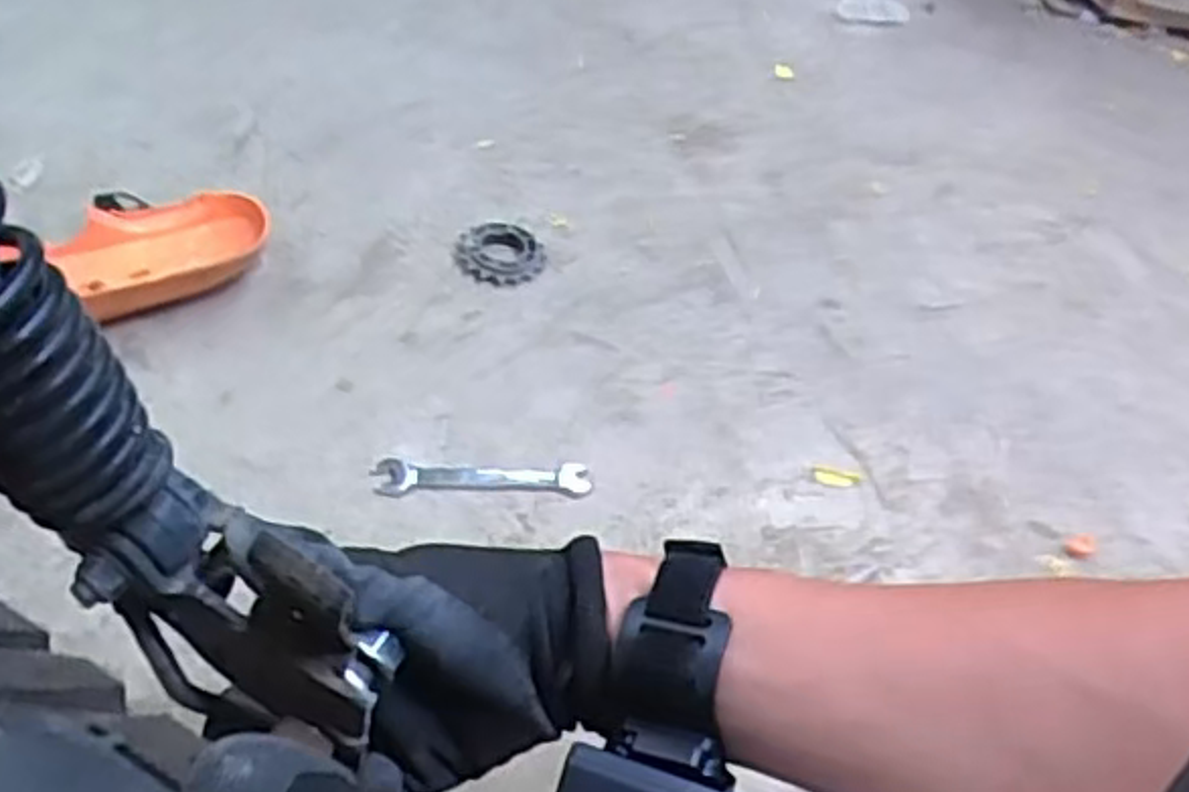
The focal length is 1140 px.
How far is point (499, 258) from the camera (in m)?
0.852
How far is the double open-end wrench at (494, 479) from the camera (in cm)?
70.9
